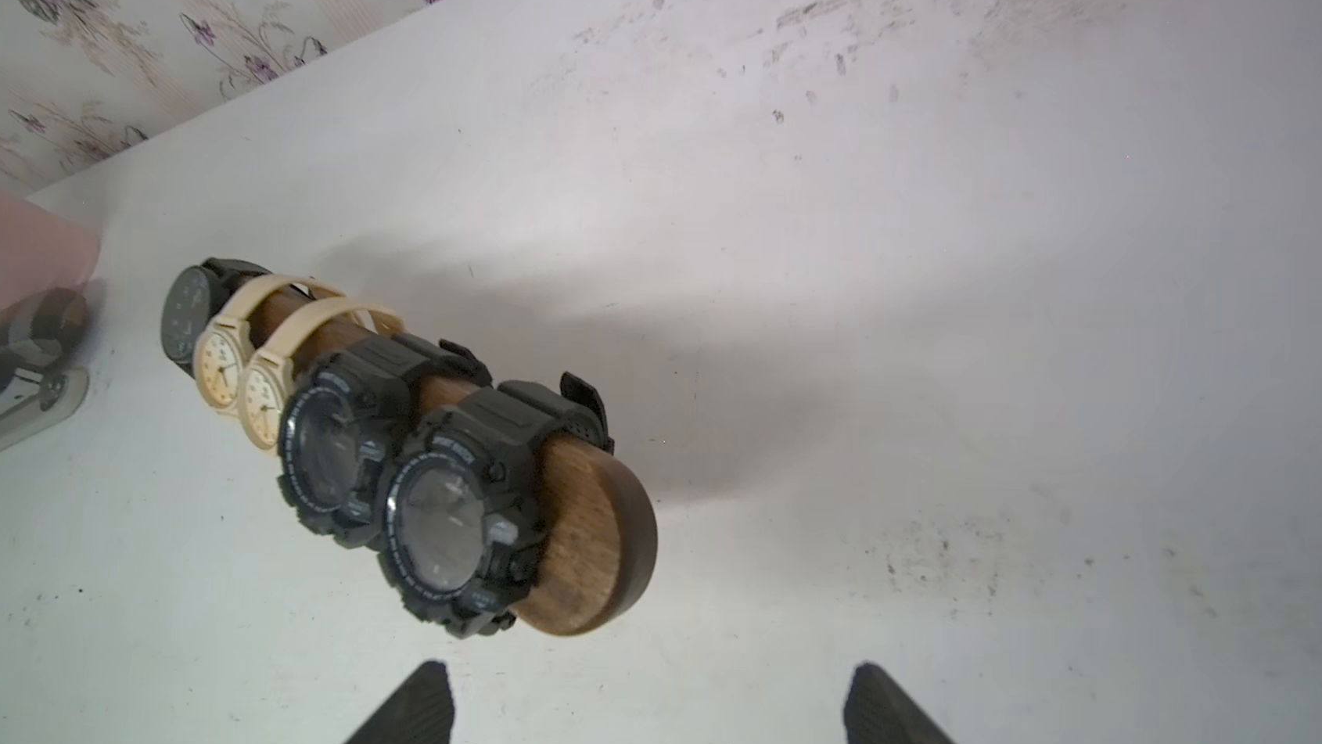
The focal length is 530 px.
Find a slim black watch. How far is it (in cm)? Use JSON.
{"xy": [203, 287], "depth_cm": 23.0}
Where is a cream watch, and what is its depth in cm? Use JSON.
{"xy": [265, 385], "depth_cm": 19.7}
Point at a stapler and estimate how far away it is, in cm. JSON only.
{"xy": [16, 404], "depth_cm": 38.9}
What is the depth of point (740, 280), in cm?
24.9
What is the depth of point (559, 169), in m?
0.312
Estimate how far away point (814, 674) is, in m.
0.189
